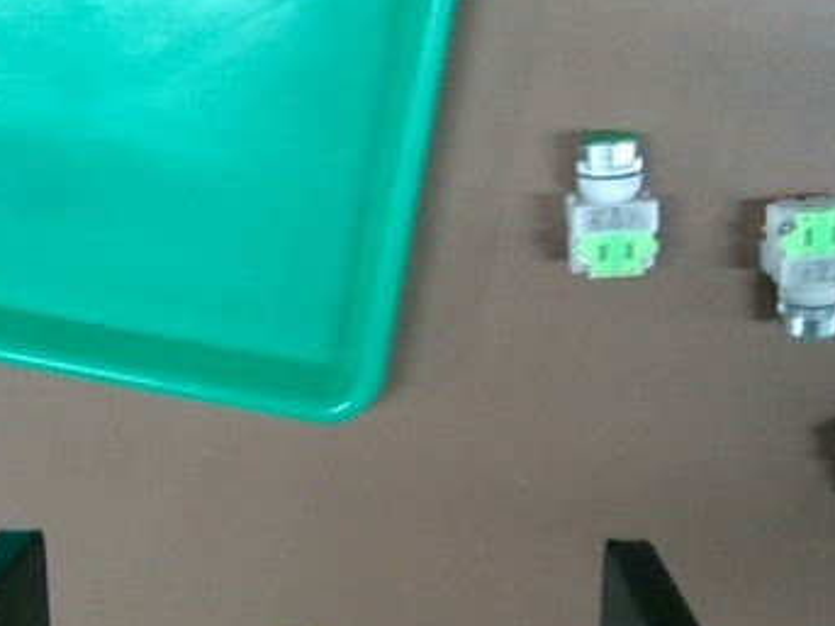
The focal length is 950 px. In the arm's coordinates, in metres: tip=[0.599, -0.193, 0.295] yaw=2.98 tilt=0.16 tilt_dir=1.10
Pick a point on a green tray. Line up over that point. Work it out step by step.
Green tray: at (66, 93)
Going straight down, the gripper lands at: (391, 231)
Offset right in the picture ≈ -0.153 m
Offset up in the picture ≈ 0.062 m
Picture right, in the arm's axes = (cos(yaw), sin(yaw)) = (cos(2.98), sin(2.98)) = (-0.987, 0.161)
Picture up, in the arm's axes = (-sin(yaw), cos(yaw)) = (-0.161, -0.987)
Move = offset right × picture right + offset up × picture up = -0.153 × (-0.987, 0.161) + 0.062 × (-0.161, -0.987) = (0.141, -0.086) m
Target = tip + move = (0.599, -0.193) + (0.141, -0.086) = (0.740, -0.279) m
Length of the move = √(0.141² + (-0.086)²) = 0.165 m
Already lined up (within 0.02 m)? 0.165 ≥ 0.02, so no
